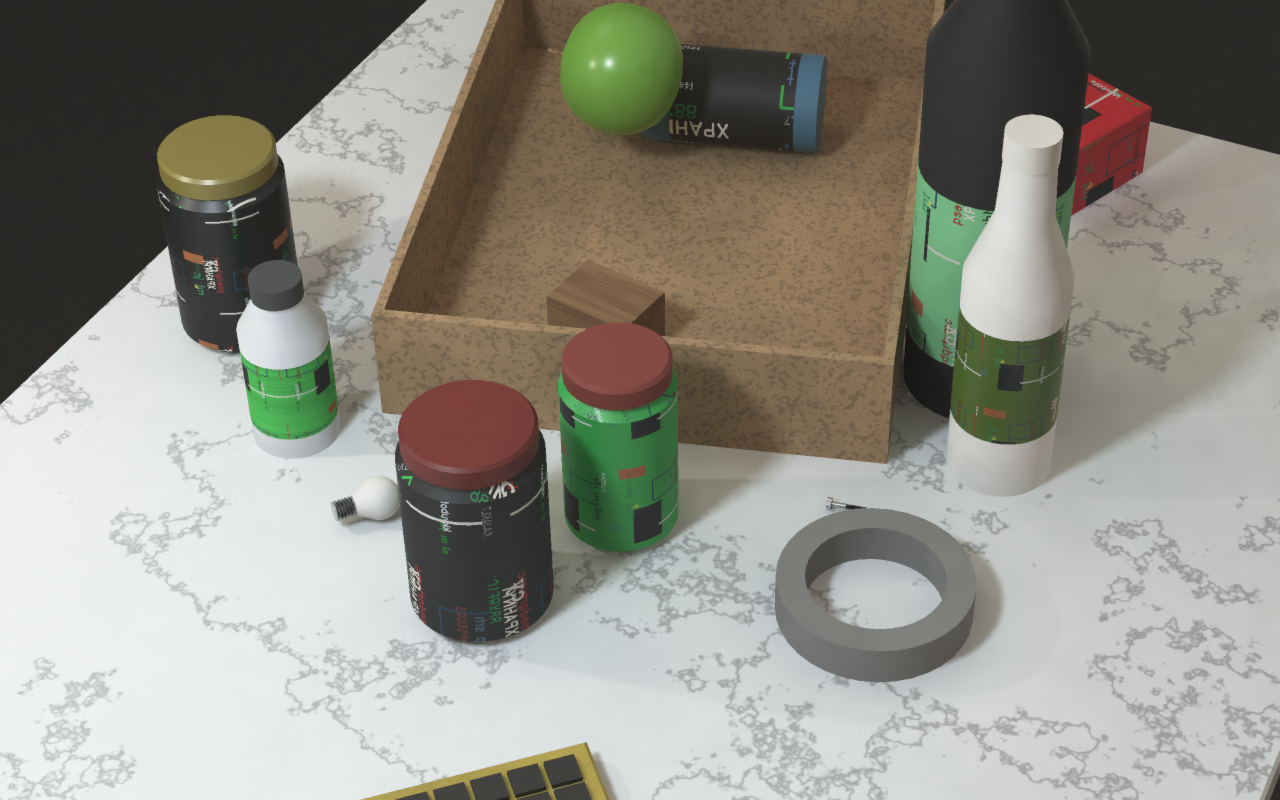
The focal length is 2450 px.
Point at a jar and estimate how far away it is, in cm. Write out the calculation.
Position in the image: (221, 219)
Endpoints: (167, 244), (291, 222)
Span in pixels = √((291 − 167)² + (244 − 222)²) = 126 px
Real span ≈ 7.4 cm
Depth = focal length × real span ÷ span in pixels = 2450 × 7.4 ÷ 126 = 143.9 cm
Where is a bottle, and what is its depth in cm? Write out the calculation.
Position in the image: (1013, 324)
Endpoints: (960, 298), (1069, 312)
Span in pixels = √((1069 − 960)² + (312 − 298)²) = 110 px
Real span ≈ 5.9 cm
Depth = focal length × real span ÷ span in pixels = 2450 × 5.9 ÷ 110 = 131.4 cm
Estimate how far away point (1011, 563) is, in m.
1.352
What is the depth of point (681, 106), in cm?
161.0
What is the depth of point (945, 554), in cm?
132.4
